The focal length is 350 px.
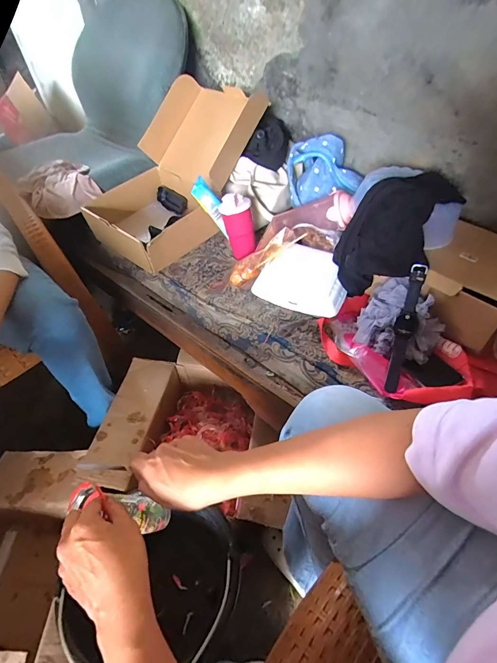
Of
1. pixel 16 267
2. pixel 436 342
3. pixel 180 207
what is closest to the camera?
pixel 436 342

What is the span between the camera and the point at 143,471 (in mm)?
399

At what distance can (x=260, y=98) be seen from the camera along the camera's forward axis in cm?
81.7

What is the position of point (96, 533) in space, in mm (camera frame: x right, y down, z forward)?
(-145, 193, 336)

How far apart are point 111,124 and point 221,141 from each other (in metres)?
0.49

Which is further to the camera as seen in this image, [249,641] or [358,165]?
[358,165]

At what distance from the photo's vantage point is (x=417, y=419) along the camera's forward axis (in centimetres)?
35.3

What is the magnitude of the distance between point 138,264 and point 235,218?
0.27 metres

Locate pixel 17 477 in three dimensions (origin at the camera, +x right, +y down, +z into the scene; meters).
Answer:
(-0.499, 0.315, 0.758)

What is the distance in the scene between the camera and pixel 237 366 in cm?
71.6

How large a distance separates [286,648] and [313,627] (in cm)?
4.1

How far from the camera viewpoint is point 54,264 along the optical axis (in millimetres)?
805

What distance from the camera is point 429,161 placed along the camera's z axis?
78.6 cm

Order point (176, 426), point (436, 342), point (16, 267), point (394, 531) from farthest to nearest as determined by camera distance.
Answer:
1. point (176, 426)
2. point (16, 267)
3. point (436, 342)
4. point (394, 531)

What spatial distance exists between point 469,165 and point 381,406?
60.4 centimetres

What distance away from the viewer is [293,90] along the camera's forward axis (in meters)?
0.88

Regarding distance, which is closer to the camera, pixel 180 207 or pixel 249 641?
pixel 249 641

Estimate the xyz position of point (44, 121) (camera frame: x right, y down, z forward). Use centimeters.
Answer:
(-80.5, -82.9, 138.5)

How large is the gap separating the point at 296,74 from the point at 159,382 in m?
0.82

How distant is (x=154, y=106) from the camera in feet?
3.15

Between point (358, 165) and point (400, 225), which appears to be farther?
point (358, 165)

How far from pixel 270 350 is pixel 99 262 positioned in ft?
1.79

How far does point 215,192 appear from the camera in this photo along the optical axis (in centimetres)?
85.6
